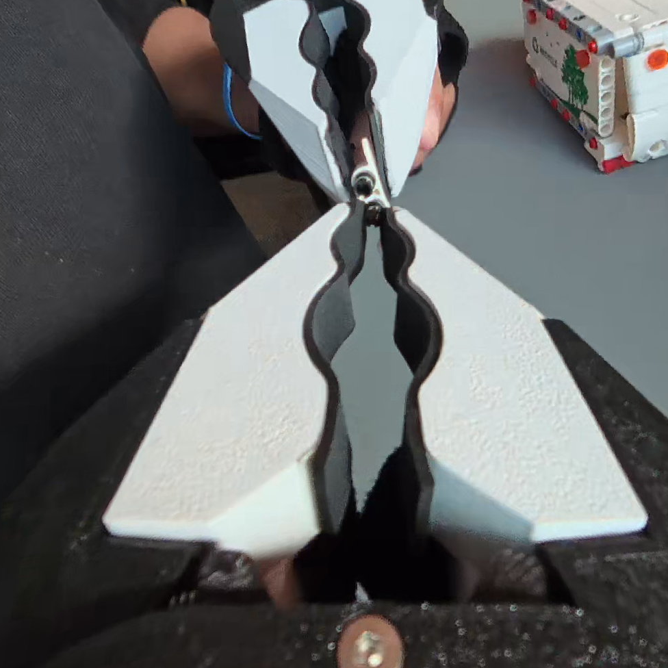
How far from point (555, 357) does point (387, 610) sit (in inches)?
1.87

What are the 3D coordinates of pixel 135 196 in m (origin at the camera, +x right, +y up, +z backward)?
(-0.095, 0.070, -0.274)

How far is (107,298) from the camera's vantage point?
25.0 cm

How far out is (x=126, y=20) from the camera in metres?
0.356

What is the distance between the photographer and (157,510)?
0.071 metres

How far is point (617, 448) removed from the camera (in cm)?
7.2

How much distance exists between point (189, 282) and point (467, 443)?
0.817ft

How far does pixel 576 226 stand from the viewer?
241mm

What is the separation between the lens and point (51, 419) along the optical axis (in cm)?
22.6

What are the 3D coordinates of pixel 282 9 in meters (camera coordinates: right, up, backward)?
(-0.018, 0.117, -0.187)

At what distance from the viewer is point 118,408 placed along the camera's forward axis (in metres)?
0.084

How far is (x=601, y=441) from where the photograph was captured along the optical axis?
2.87 inches

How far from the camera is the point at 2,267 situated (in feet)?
0.698

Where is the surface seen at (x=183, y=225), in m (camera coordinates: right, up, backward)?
(-0.080, 0.062, -0.303)

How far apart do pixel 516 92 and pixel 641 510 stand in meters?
0.304
